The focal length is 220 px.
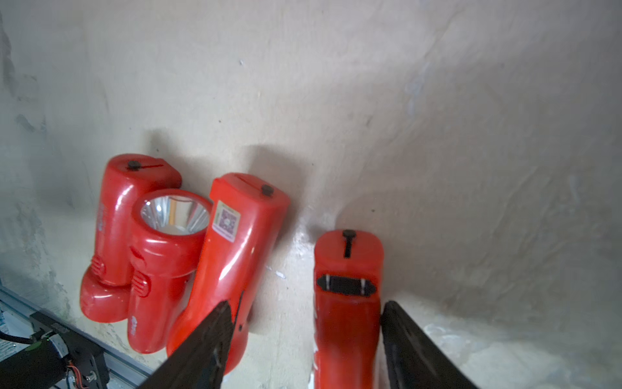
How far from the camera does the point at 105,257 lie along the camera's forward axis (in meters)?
0.149

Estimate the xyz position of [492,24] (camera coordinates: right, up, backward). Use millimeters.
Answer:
(67, 56, -78)

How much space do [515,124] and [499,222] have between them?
3.6cm

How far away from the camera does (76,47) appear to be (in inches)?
6.88

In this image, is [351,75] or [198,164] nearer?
[351,75]

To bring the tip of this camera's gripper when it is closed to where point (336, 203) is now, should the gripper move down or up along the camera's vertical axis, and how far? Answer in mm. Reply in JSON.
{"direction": "up", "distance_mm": 45}

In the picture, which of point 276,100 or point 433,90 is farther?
point 276,100

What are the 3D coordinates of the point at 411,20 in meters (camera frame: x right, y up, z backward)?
(0.042, 0.064, -0.087)

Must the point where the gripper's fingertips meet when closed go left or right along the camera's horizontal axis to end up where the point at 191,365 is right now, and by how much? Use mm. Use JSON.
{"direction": "left", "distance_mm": 35}

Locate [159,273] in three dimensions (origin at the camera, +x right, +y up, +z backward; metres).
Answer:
(-0.083, -0.042, -0.123)

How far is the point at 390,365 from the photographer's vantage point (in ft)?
0.285

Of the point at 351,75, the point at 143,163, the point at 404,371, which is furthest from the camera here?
the point at 143,163

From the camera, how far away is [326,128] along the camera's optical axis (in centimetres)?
10.9

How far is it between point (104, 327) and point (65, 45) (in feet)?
0.951

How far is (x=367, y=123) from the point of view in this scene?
0.101 meters

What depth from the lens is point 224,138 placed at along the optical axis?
0.135 meters

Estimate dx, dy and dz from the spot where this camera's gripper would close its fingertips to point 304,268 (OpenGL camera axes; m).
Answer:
(-0.002, 0.008, -0.038)

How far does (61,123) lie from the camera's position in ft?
0.684

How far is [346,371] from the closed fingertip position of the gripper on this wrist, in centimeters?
2.5

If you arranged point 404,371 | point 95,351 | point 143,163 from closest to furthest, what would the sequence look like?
point 404,371
point 143,163
point 95,351

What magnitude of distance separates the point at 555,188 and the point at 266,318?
16.5cm

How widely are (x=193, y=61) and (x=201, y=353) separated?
0.141m

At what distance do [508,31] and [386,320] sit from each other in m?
0.110

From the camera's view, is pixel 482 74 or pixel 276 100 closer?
pixel 482 74

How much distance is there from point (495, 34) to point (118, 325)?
39.0 cm

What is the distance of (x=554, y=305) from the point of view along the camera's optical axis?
0.089 m

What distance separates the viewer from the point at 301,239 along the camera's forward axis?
12.9cm
